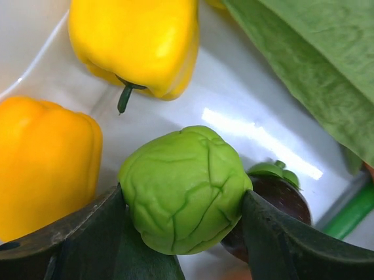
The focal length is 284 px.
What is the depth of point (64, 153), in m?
0.155
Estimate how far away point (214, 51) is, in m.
0.205
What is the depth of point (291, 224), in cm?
9.5
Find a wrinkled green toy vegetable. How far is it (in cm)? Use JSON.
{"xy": [185, 186], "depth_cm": 12.4}
